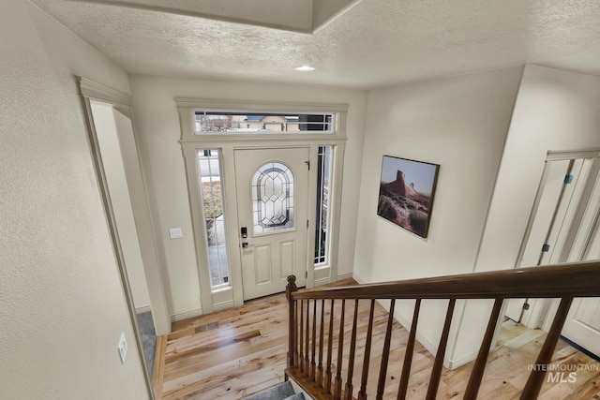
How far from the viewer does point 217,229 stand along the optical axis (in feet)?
9.68

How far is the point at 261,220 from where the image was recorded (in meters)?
3.11

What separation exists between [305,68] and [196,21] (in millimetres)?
987

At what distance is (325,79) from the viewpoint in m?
2.35

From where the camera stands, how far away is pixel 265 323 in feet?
9.80

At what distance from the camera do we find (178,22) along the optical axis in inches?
41.9

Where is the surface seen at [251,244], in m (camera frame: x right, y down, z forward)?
(-0.57, 0.52, 3.12)

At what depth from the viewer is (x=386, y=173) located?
2904 mm

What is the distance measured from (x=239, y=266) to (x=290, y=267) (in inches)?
26.5

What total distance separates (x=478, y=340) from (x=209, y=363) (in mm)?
2543

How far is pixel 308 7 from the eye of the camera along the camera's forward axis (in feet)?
3.69

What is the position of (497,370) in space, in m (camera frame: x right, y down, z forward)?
(1.77, 1.53, 2.37)

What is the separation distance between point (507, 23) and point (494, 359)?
2.86 meters

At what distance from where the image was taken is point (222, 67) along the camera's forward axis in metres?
1.94

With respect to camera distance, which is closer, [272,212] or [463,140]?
[463,140]

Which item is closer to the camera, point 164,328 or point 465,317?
point 465,317

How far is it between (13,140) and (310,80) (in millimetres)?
2121

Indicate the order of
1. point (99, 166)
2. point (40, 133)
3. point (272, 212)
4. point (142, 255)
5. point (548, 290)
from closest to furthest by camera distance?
point (548, 290)
point (40, 133)
point (99, 166)
point (142, 255)
point (272, 212)

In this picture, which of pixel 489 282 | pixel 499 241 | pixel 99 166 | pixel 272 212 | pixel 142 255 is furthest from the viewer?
pixel 272 212

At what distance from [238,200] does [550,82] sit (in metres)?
2.77

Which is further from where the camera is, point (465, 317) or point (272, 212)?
point (272, 212)

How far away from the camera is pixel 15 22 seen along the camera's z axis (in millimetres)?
812

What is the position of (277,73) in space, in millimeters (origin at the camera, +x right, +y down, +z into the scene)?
(-184, -1016, 2113)
